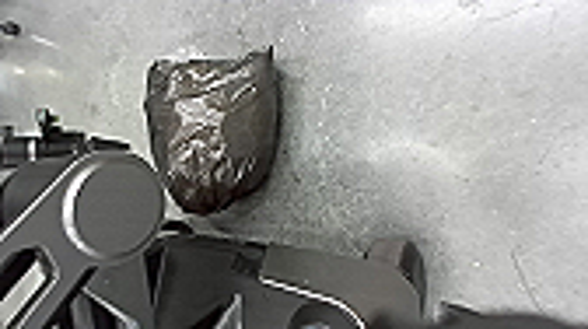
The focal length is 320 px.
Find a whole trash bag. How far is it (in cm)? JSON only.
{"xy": [211, 131], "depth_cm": 57.8}
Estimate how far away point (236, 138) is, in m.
0.59
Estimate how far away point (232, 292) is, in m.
0.42
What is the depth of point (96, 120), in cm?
117.0
